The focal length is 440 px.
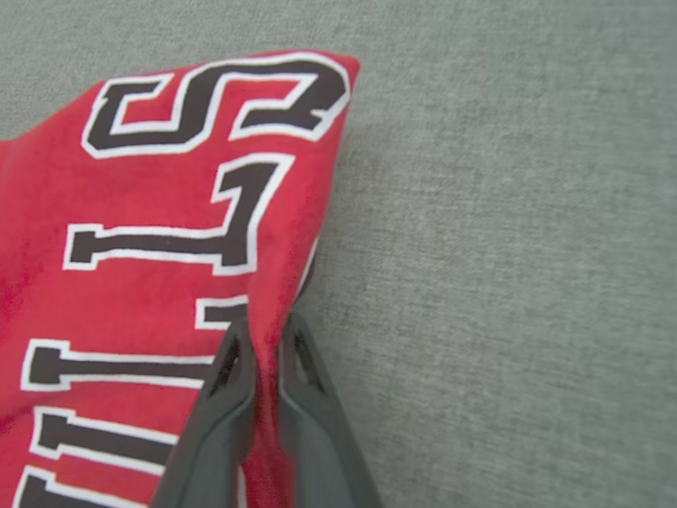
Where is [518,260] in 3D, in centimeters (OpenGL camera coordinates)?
(4.3, -0.2, -11.5)

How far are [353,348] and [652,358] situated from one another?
0.208 ft

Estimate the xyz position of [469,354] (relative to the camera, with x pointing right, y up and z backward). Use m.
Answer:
(0.030, -0.024, -0.108)

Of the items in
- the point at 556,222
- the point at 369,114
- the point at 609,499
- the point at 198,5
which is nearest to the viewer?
the point at 609,499

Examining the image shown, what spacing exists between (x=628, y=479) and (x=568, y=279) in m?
0.044

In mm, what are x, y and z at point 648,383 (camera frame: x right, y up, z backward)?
(64, -27, -101)

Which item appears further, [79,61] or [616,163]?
[79,61]

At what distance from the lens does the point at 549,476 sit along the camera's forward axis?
9.7cm

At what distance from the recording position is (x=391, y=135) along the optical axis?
5.37 inches

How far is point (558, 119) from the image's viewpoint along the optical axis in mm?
129

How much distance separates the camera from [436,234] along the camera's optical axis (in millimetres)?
121

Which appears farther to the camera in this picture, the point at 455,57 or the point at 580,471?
the point at 455,57

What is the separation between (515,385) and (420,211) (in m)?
0.049

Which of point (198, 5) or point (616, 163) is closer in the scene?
point (616, 163)

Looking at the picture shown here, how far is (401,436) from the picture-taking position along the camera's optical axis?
4.09 inches

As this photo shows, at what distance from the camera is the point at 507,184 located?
124 millimetres

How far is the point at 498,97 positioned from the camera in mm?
135

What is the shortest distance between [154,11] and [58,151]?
0.358 ft

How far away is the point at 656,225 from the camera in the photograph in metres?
0.113

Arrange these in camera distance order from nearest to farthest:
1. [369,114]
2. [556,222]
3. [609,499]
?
[609,499] < [556,222] < [369,114]

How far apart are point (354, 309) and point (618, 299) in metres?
0.059

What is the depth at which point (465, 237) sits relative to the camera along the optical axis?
12.0 cm

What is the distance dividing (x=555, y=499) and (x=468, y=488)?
17 millimetres
